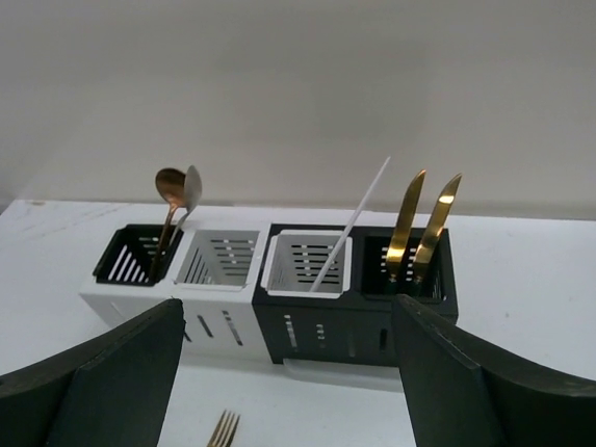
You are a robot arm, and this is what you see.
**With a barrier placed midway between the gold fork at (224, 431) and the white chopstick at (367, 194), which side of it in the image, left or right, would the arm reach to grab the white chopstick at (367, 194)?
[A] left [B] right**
B

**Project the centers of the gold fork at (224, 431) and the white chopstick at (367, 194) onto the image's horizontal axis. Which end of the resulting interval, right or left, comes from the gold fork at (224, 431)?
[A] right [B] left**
B

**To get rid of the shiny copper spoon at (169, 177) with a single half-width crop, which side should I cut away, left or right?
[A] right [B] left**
B

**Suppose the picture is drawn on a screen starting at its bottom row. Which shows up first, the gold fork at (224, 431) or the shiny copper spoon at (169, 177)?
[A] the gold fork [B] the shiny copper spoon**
A

